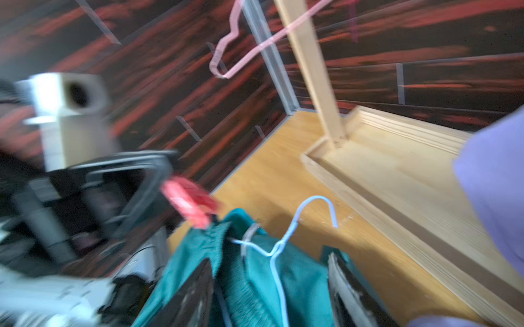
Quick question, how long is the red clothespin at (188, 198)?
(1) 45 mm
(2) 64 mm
(1)
